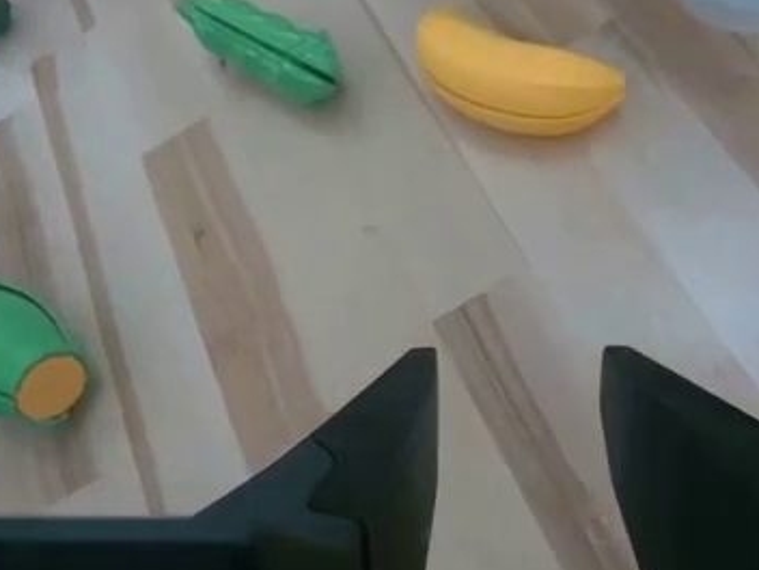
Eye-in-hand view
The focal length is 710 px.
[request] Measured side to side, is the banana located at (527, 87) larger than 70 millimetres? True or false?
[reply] false
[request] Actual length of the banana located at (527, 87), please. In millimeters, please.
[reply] 81
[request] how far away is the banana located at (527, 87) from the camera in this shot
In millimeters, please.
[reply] 271
